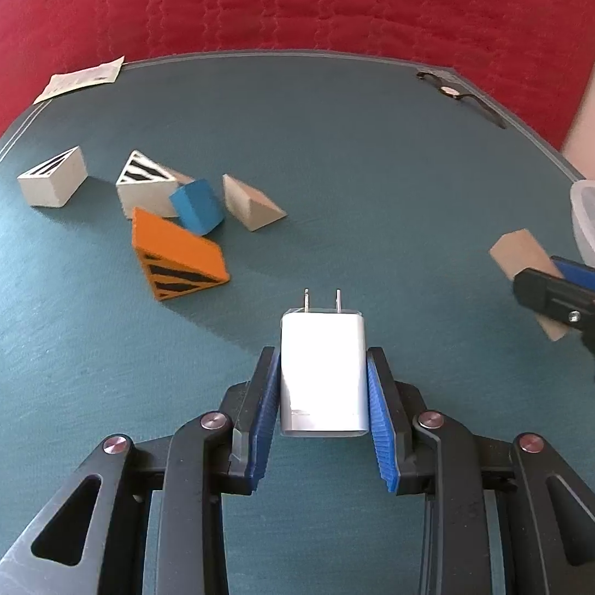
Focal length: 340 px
Compared with the white plug charger, which side is the wristwatch on in the image, left or right?
Answer:
right
where is the blue block at x=196, y=207 relative to the paper slip at x=81, y=78 in camera left/right, up/down, forward/back terms? Use inches. Positive means right and down and forward.
Answer:
[12.1, 10.2, -7.0]
i need to know: does the blue block at x=196, y=207 go farther from the camera or closer to the camera when it's moved to the white plug charger?
Answer:
closer
Up or down: where is the tan wedge at x=251, y=210 in the image relative to the white plug charger?
Answer:
up
Getting the orange striped wedge at x=177, y=256 to the white plug charger means moving it which way on screen, right or left?
Answer:
right
Compared with the tan wedge at x=251, y=210, is the white plug charger closer to the camera or farther from it?
Answer:
closer
